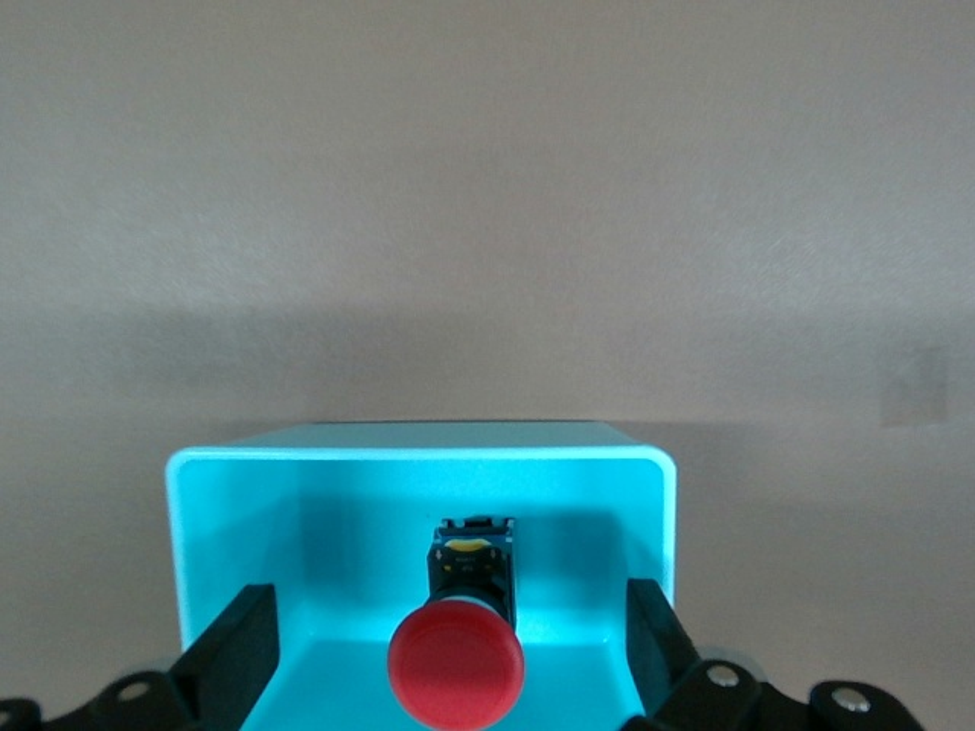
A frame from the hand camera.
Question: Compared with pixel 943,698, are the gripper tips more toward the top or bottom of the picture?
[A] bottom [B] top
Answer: [B] top

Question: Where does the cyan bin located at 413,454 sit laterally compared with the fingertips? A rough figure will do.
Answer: Left: 12 millimeters

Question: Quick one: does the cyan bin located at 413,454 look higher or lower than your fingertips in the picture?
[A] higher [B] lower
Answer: [A] higher

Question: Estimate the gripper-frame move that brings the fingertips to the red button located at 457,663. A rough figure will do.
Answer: Right: 1 millimeter, down: 16 millimeters, back: 6 millimeters

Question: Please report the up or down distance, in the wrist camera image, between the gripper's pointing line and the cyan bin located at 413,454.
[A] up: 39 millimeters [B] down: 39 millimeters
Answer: [A] up: 39 millimeters

